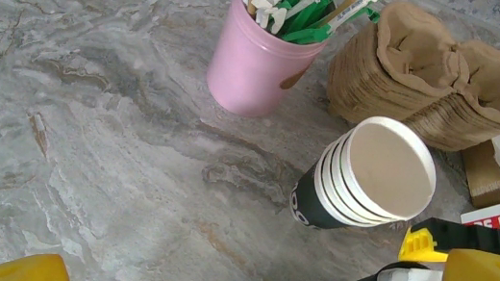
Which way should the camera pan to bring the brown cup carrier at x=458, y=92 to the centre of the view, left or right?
right
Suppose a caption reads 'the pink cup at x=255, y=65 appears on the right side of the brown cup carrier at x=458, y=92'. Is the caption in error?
yes
